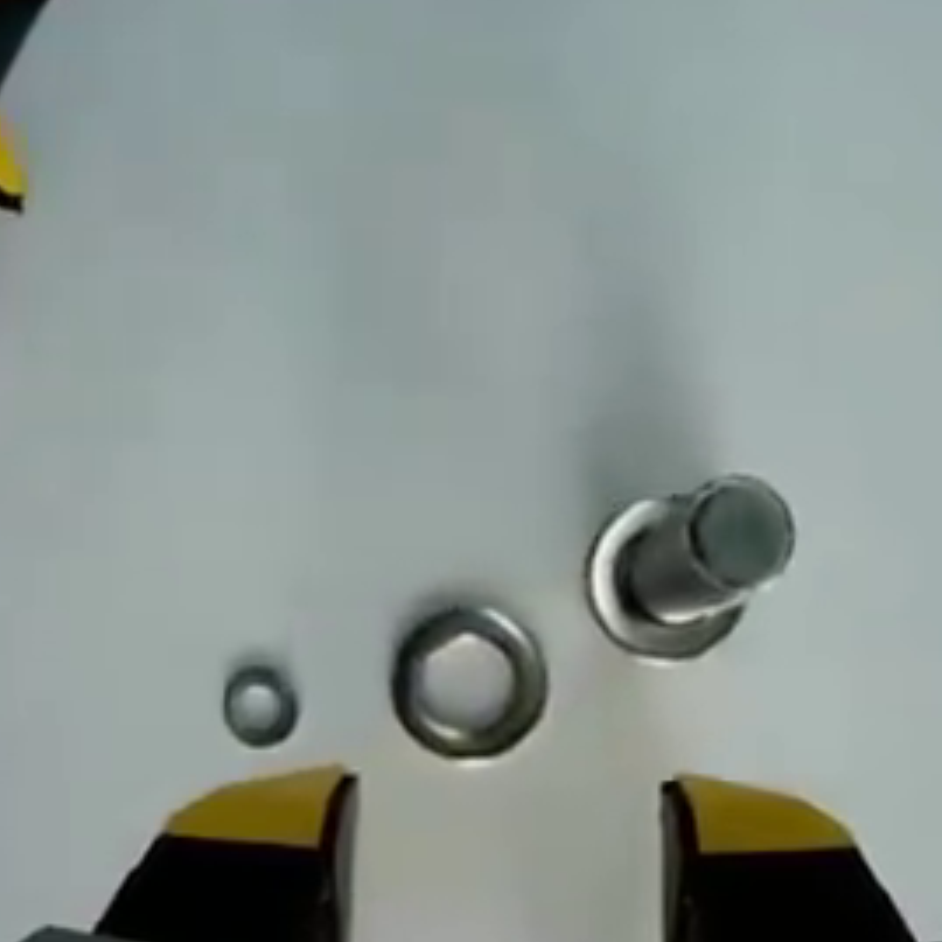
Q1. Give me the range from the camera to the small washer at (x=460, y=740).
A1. Roughly 6.2 inches.

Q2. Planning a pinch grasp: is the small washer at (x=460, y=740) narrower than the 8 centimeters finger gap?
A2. Yes.

